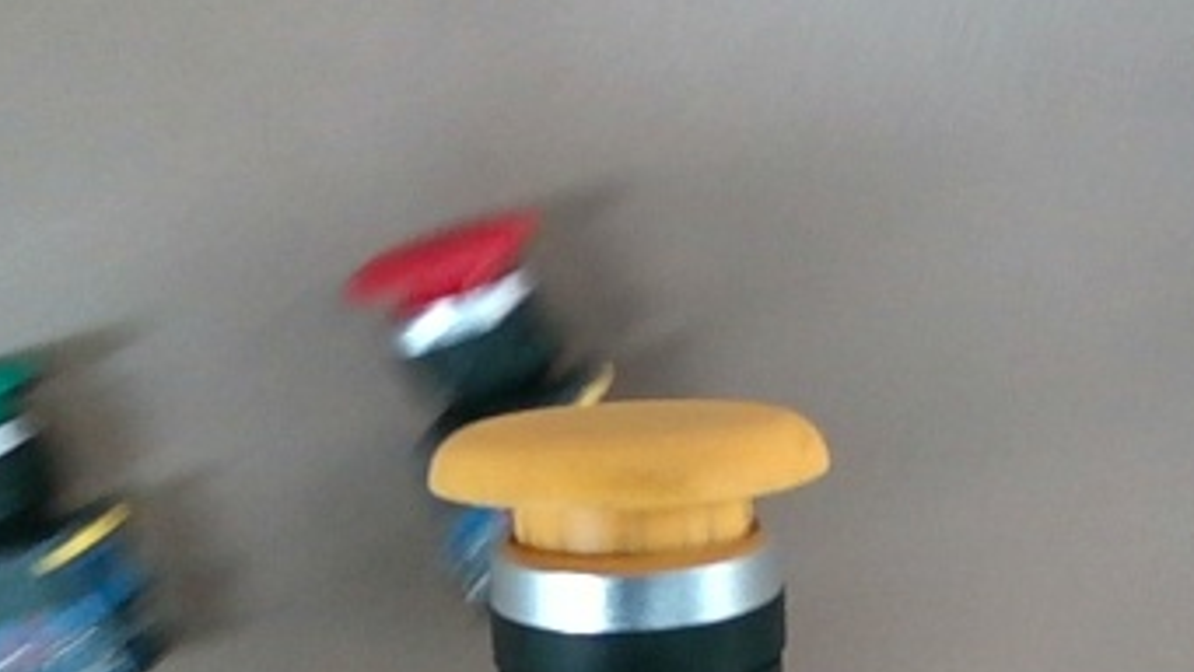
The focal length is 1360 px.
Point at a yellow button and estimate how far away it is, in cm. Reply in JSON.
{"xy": [621, 481], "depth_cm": 13.3}
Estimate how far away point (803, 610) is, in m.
0.327
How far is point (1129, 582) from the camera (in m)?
0.325
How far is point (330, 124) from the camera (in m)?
0.298
